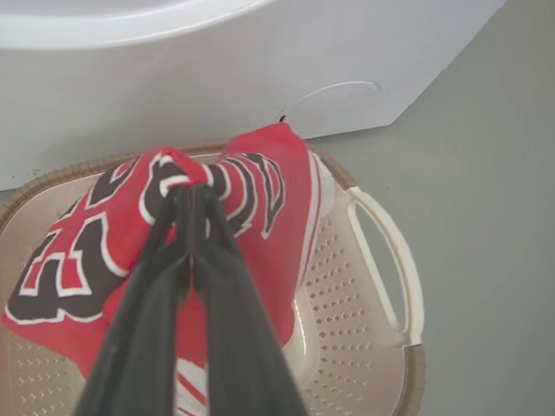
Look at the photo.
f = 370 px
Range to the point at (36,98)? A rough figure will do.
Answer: Looks like 10 inches.
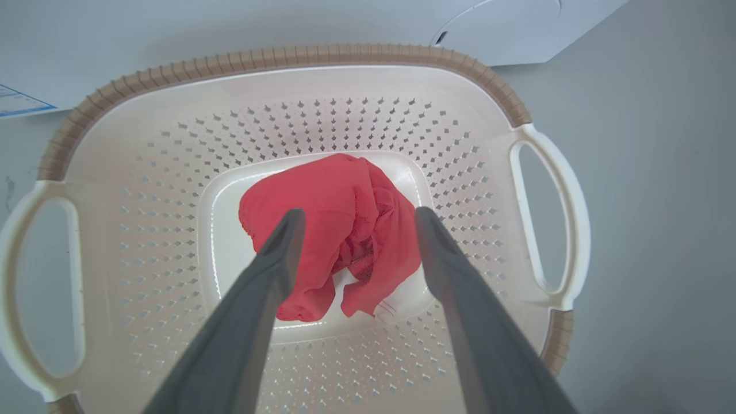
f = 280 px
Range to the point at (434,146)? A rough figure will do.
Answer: Looks like 11 inches.
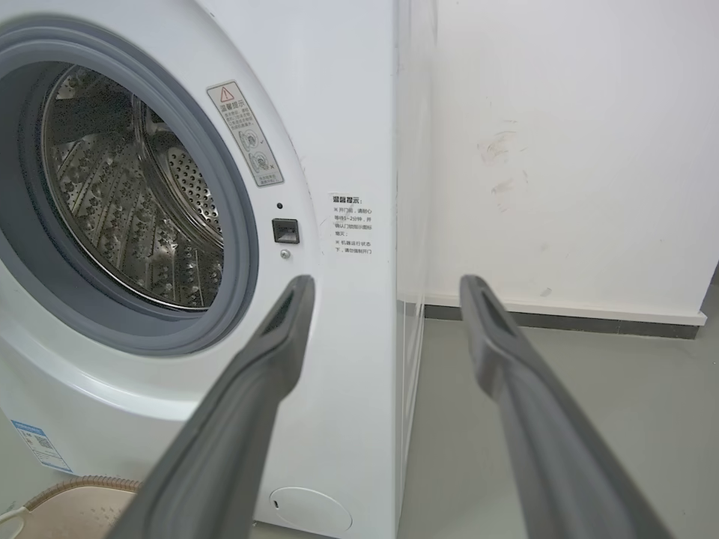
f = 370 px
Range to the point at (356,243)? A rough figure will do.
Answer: Looks like 11 inches.
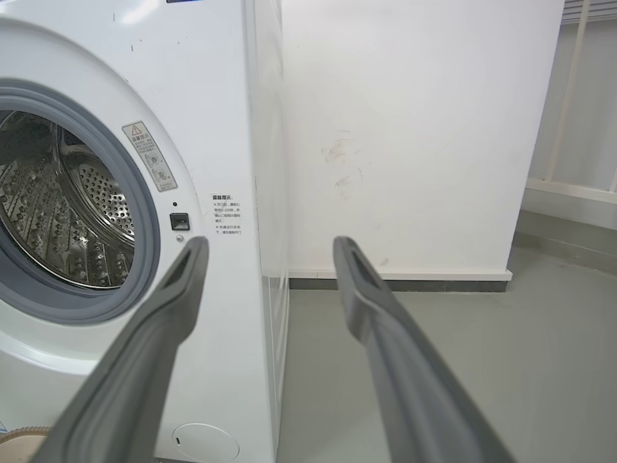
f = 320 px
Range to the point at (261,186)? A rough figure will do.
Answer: Looks like 15 inches.
